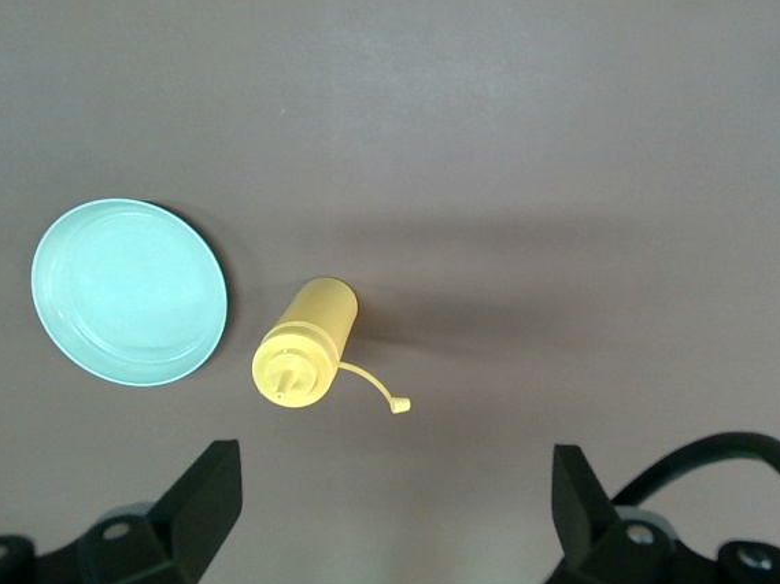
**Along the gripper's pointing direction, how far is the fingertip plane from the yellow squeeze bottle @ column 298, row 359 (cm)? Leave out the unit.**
23

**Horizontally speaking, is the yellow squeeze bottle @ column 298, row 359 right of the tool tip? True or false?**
false

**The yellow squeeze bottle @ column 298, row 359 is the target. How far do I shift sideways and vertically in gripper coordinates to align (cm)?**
9 to the left, 4 down

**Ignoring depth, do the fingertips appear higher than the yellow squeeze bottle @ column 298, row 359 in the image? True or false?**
false

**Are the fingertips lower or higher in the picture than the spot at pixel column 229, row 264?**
lower

